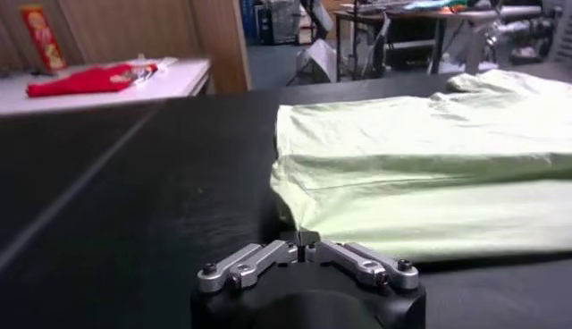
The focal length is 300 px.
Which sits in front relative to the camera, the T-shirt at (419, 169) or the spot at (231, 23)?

That's the T-shirt at (419, 169).

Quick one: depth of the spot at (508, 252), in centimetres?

Estimated at 23.3 centimetres.

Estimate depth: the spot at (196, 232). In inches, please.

Looks like 10.2 inches.

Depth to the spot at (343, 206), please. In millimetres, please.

Depth: 272 millimetres.

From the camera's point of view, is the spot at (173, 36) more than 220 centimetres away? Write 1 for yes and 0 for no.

0

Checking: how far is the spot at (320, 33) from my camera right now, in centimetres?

I'd estimate 377.8 centimetres.

